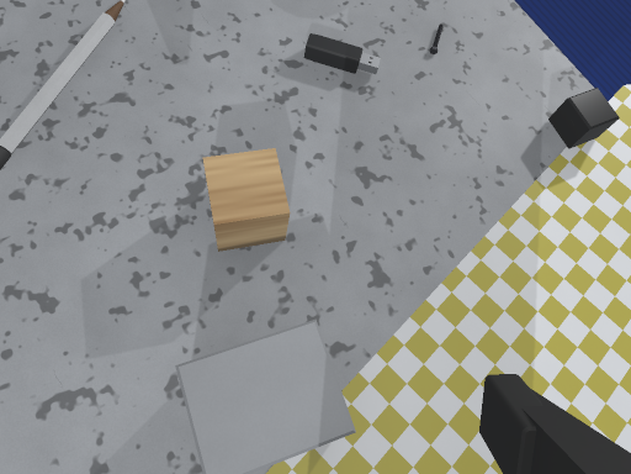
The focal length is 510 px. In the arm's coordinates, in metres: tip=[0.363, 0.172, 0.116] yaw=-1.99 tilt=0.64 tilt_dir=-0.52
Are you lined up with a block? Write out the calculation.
Block: at (264, 401)
Spot straight below the gripper: (245, 422)
Gap right in the picture ≈ 0.007 m
Gap up in the picture ≈ 0.006 m
Picture right, in the arm's axes = (cos(yaw), sin(yaw)) = (cos(-1.99), sin(-1.99)) = (-0.407, -0.913)
Picture up, in the arm's axes = (-sin(yaw), cos(yaw)) = (0.913, -0.407)
Move = gap right · picture right + gap up · picture up = 0.007 · (-0.407, -0.913) + 0.006 · (0.913, -0.407) = (0.003, -0.009) m
Target = tip + move = (0.363, 0.172) + (0.003, -0.009) = (0.366, 0.163) m
Distance to move = √(0.003² + (-0.009)²) = 0.009 m
Lined up (within 0.02 m)? 0.009 < 0.02, so yes
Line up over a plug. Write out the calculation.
Plug: at (339, 54)
Spot straight below the gripper: (245, 422)
Gap right in the picture ≈ 0.048 m
Gap up in the picture ≈ 0.205 m
Picture right, in the arm's axes = (cos(yaw), sin(yaw)) = (cos(-1.99), sin(-1.99)) = (-0.407, -0.913)
Picture up, in the arm's axes = (-sin(yaw), cos(yaw)) = (0.913, -0.407)
Move = gap right · picture right + gap up · picture up = 0.048 · (-0.407, -0.913) + 0.205 · (0.913, -0.407) = (0.168, -0.127) m
Target = tip + move = (0.363, 0.172) + (0.168, -0.127) = (0.531, 0.045) m
Distance to move = √(0.168² + (-0.127)²) = 0.211 m
Lined up to begin with (within 0.02 m)? 0.211 ≥ 0.02, so no
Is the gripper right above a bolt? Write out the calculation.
Bolt: at (436, 40)
Spot straight below the gripper: (245, 422)
Gap right in the picture ≈ 0.113 m
Gap up in the picture ≈ 0.230 m
Picture right, in the arm's axes = (cos(yaw), sin(yaw)) = (cos(-1.99), sin(-1.99)) = (-0.407, -0.913)
Picture up, in the arm's axes = (-sin(yaw), cos(yaw)) = (0.913, -0.407)
Move = gap right · picture right + gap up · picture up = 0.113 · (-0.407, -0.913) + 0.230 · (0.913, -0.407) = (0.164, -0.197) m
Target = tip + move = (0.363, 0.172) + (0.164, -0.197) = (0.527, -0.025) m
Distance to move = √(0.164² + (-0.197)²) = 0.256 m
Lined up (within 0.02 m)? 0.256 ≥ 0.02, so no
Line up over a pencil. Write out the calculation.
Pencil: at (57, 83)
Spot straight below the gripper: (245, 422)
Gap right in the picture ≈ -0.108 m
Gap up in the picture ≈ 0.175 m
Picture right, in the arm's axes = (cos(yaw), sin(yaw)) = (cos(-1.99), sin(-1.99)) = (-0.407, -0.913)
Picture up, in the arm's axes = (-sin(yaw), cos(yaw)) = (0.913, -0.407)
Move = gap right · picture right + gap up · picture up = -0.108 · (-0.407, -0.913) + 0.175 · (0.913, -0.407) = (0.204, 0.027) m
Target = tip + move = (0.363, 0.172) + (0.204, 0.027) = (0.567, 0.199) m
Distance to move = √(0.204² + 0.027²) = 0.206 m
Lined up to begin with (within 0.02 m)? 0.206 ≥ 0.02, so no
